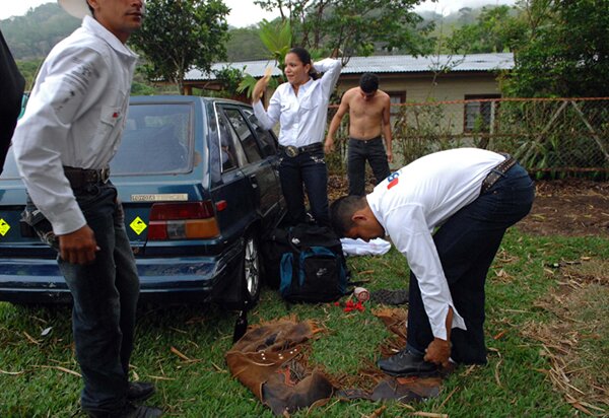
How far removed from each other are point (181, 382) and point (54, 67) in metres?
1.80

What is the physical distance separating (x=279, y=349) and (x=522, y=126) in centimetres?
730

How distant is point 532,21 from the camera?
36.2 feet

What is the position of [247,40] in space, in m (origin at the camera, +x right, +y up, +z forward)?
(-3.99, 11.77, 34.12)

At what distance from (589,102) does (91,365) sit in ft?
29.4

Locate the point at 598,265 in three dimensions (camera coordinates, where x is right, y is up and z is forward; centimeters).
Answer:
(270, -52, 451)

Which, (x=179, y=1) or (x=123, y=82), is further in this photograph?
(x=179, y=1)

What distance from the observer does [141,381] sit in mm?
2660

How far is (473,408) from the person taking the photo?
2.49m

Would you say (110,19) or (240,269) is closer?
(110,19)

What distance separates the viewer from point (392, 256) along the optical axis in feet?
16.3

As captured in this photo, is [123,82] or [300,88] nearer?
[123,82]

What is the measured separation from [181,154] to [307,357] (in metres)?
1.53

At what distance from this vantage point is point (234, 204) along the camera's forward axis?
3.40 meters

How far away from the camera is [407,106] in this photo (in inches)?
346

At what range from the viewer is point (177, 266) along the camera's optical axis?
296 cm

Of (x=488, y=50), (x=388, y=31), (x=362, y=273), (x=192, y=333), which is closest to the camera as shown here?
(x=192, y=333)

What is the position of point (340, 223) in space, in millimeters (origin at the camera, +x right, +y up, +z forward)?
(185, -75, 2510)

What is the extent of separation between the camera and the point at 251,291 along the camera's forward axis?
3.74 metres

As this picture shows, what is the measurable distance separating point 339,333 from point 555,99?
6984 mm

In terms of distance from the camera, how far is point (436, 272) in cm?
230

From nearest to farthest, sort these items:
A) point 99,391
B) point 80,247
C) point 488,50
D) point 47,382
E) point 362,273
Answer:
point 80,247, point 99,391, point 47,382, point 362,273, point 488,50

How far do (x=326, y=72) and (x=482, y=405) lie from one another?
3.25 meters
